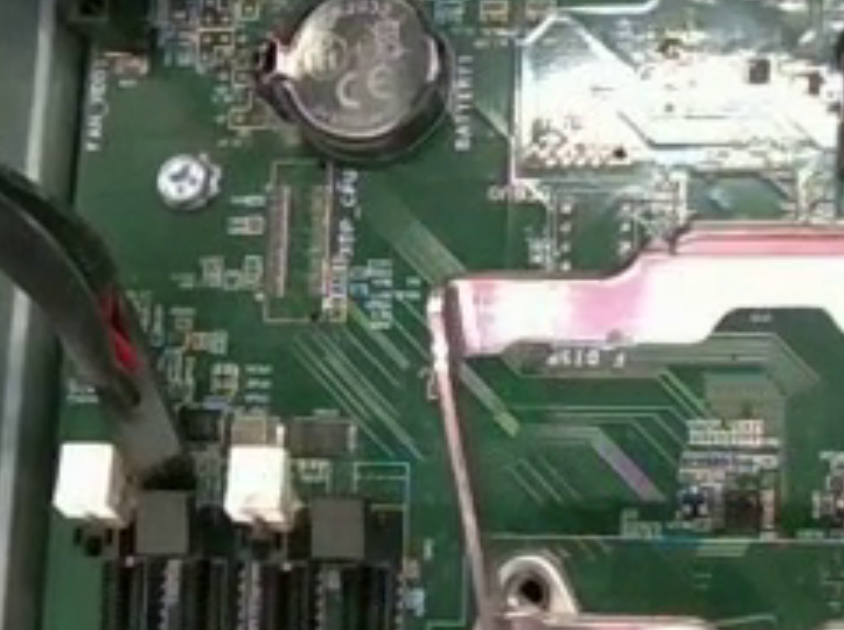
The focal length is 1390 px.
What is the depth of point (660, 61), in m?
0.180
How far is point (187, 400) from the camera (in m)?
0.179
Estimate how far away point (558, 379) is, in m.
0.174
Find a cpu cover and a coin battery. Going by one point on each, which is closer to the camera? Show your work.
Cpu cover: at (789, 274), depth ≈ 11.4 cm
Coin battery: at (351, 75), depth ≈ 17.9 cm
Depths: 11.4 < 17.9
Closer to the camera: cpu cover
